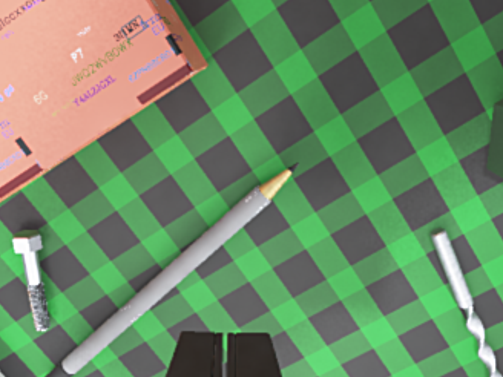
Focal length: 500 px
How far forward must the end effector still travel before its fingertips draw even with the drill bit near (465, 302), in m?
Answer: About 0.065 metres.
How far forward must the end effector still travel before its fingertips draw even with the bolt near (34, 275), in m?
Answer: About 0.075 metres.
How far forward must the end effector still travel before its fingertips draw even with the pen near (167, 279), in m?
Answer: About 0.071 metres.
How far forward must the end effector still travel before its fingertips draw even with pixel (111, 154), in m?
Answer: About 0.072 metres.
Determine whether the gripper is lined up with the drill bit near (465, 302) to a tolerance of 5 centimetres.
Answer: no
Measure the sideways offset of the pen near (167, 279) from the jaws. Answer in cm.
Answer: It's 2.2 centimetres left.
